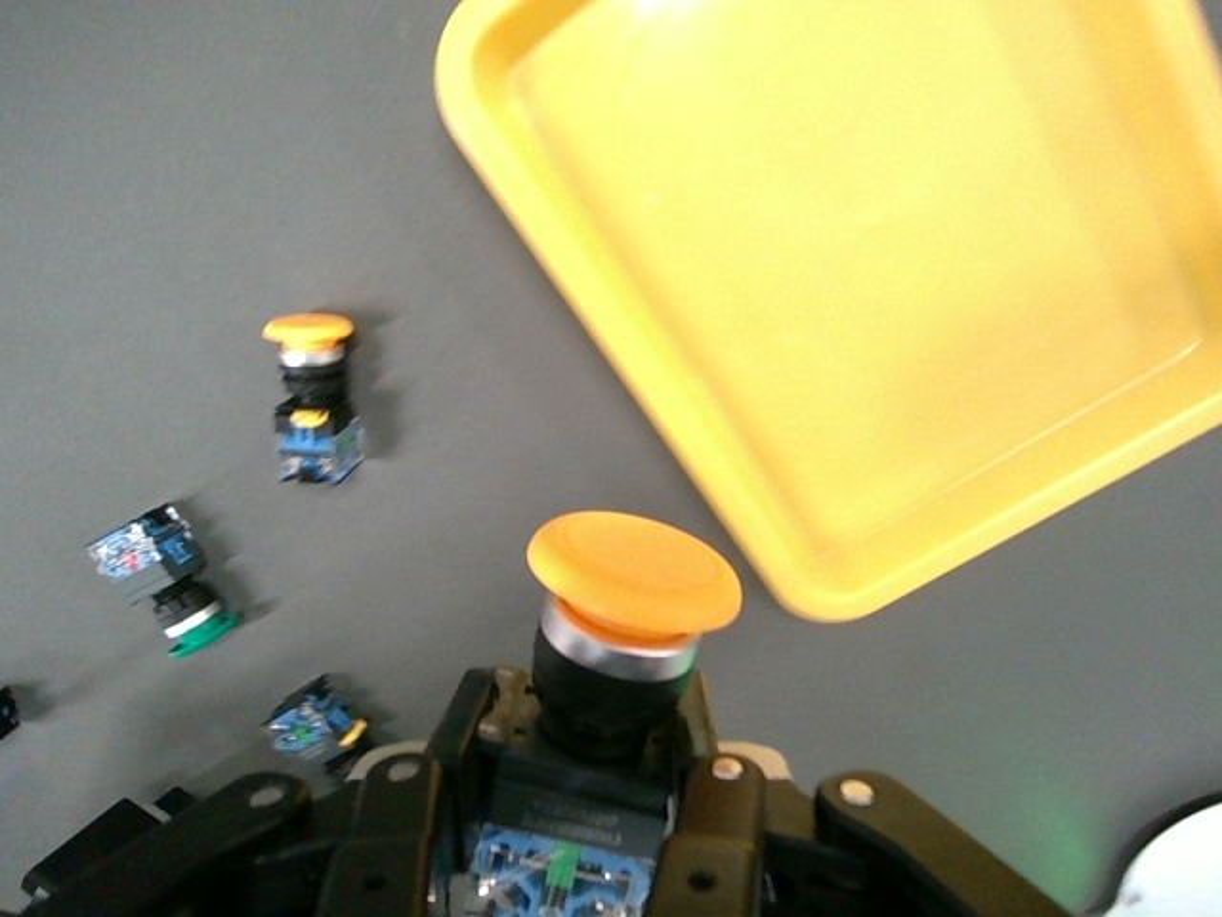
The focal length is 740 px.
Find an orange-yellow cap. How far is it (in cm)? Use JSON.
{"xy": [621, 572], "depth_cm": 13.8}
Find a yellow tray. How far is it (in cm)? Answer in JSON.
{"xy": [888, 249], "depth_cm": 34.3}
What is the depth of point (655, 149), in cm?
33.2
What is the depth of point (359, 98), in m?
0.33
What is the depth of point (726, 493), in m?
0.36
